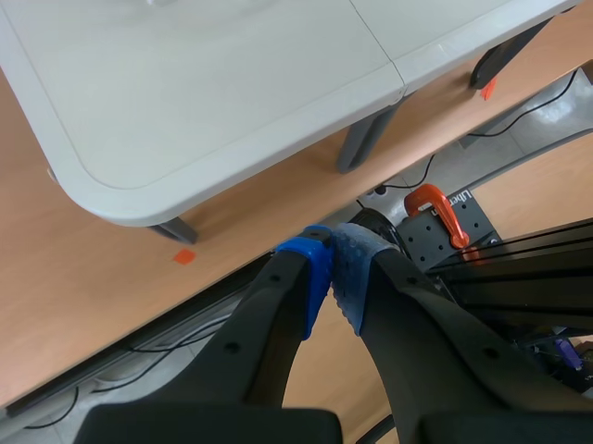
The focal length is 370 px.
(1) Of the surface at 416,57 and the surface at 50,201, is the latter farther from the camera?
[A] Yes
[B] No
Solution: A
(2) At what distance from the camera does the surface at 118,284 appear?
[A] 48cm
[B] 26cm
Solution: A
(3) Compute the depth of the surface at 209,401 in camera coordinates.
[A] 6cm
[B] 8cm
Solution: A
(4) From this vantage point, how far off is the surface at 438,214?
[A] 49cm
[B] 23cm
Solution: A
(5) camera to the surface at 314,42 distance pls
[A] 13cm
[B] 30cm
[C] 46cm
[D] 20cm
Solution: B
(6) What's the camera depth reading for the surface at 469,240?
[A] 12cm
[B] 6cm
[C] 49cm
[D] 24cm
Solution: C
